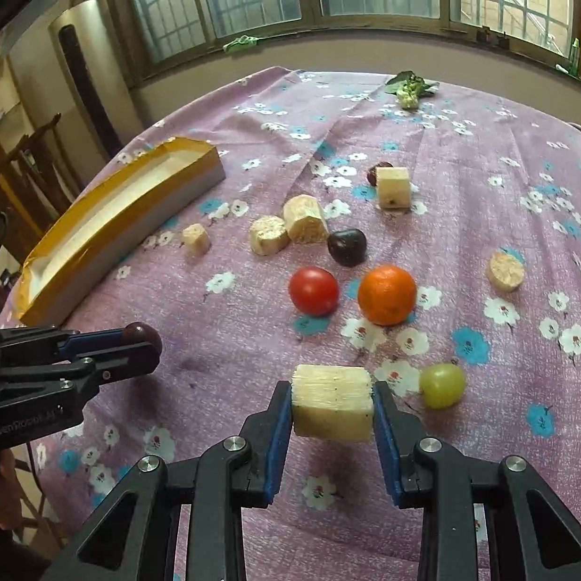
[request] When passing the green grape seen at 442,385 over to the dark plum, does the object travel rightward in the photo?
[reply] No.
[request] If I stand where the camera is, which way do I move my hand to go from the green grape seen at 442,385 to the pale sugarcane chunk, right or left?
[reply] Left.
